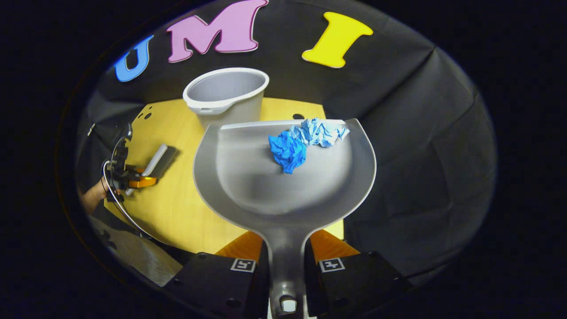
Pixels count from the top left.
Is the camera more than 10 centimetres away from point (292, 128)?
yes
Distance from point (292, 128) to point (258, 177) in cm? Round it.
8 centimetres
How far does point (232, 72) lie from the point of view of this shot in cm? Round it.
36 centimetres
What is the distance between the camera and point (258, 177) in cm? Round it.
17 centimetres
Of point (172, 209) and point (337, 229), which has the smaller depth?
point (172, 209)
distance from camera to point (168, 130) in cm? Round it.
48 centimetres
